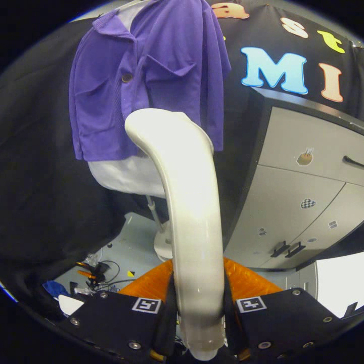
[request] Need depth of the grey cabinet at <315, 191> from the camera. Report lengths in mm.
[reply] around 321 millimeters
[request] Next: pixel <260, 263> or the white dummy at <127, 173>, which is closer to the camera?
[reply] the white dummy at <127, 173>
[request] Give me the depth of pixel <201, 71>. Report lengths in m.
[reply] around 0.256 meters
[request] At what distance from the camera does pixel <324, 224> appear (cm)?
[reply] around 40.0 centimeters
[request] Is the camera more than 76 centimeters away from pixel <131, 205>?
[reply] yes
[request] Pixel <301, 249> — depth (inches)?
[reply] around 22.0 inches
